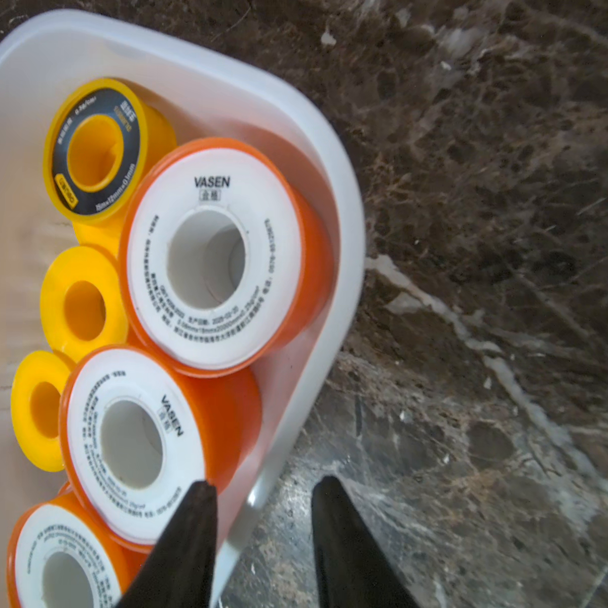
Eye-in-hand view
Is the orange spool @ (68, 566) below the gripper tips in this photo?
yes
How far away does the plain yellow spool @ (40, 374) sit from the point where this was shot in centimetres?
17.2cm
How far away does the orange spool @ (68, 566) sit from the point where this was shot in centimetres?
14.3cm
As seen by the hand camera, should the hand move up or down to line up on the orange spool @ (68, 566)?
down
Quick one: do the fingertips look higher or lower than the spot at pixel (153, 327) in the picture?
lower
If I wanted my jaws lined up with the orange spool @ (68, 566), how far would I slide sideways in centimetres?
left 8.3cm
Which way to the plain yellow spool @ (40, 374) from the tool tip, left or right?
left
